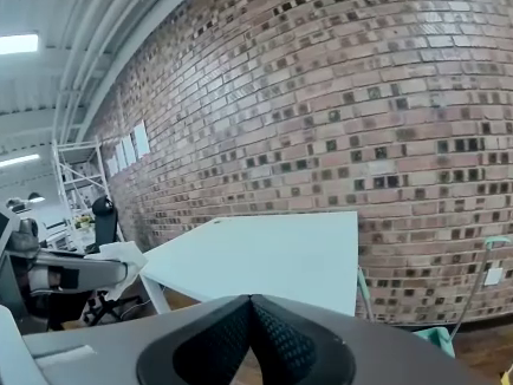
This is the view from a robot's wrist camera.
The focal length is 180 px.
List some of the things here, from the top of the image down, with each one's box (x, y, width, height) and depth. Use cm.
- white paper sheet: [134, 122, 16, 35], 138.9 cm
- white paper sheet: [123, 135, 14, 29], 156.8 cm
- black office chair: [84, 196, 59, 130], 136.4 cm

